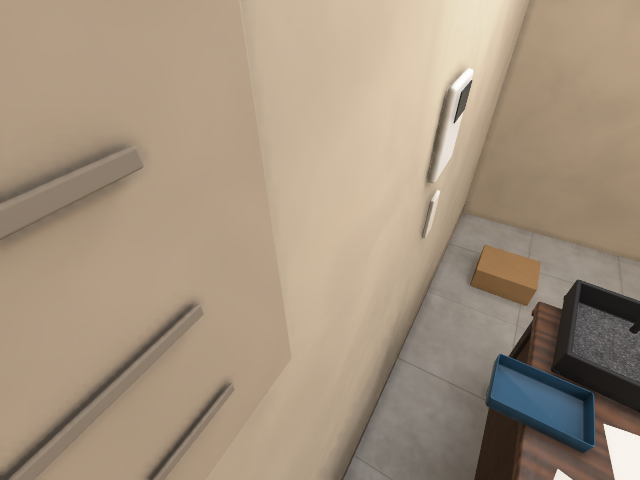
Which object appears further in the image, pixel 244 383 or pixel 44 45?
pixel 244 383

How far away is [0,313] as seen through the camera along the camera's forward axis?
0.140 meters

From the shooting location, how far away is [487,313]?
224.9cm

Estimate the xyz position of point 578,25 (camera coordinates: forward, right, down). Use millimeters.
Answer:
(2011, 1565, -1298)

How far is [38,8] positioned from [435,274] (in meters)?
2.624

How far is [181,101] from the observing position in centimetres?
18.1

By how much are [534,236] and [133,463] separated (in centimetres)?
326.3

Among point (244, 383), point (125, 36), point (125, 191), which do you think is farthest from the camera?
point (244, 383)

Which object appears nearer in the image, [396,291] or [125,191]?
[125,191]

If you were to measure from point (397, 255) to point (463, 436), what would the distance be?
1.290 m

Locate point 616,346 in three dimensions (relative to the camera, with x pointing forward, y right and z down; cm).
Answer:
(120.5, 107.5, 38.6)

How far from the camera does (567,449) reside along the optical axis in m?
0.986

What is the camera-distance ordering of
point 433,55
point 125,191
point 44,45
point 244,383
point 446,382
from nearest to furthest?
point 44,45 → point 125,191 → point 244,383 → point 433,55 → point 446,382

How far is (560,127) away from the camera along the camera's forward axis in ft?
7.707

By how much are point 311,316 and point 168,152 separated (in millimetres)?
372

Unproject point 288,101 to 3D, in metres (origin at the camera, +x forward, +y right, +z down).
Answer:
(0.288, -0.027, -0.120)

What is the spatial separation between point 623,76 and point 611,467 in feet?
7.317

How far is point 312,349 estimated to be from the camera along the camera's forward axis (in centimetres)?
56.7

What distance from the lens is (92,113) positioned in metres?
0.145

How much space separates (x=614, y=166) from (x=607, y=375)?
1.954 meters

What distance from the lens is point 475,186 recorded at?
2907mm

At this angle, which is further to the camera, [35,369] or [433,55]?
[433,55]

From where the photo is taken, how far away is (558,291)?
2.380m
